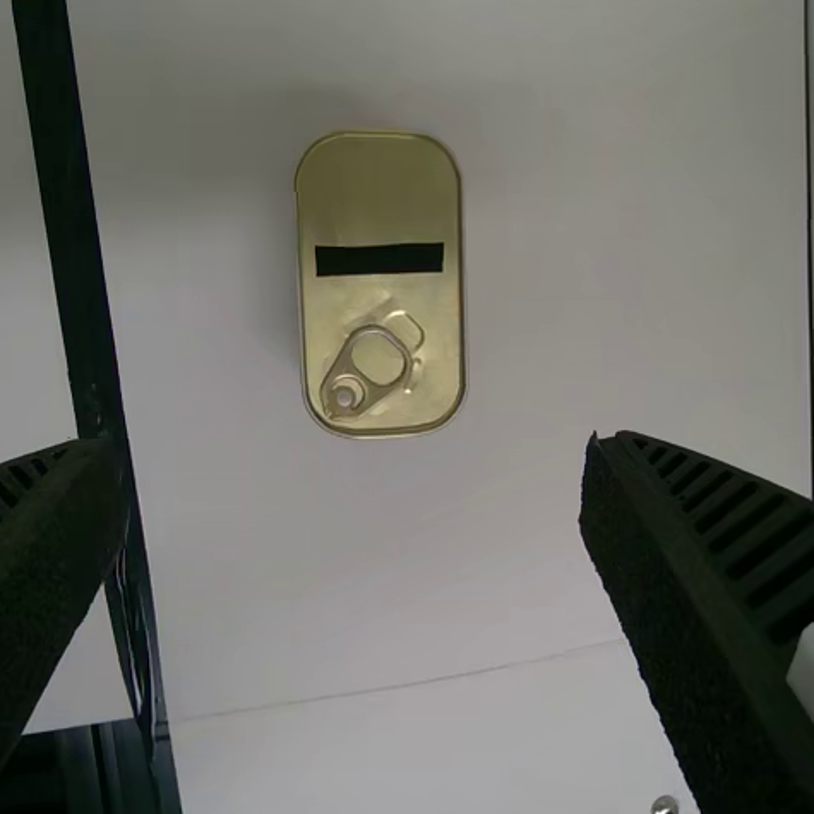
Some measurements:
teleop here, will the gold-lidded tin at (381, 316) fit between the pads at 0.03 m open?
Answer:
Nope
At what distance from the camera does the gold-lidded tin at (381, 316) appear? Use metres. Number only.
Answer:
0.228
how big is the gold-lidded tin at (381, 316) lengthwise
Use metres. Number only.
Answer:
0.100
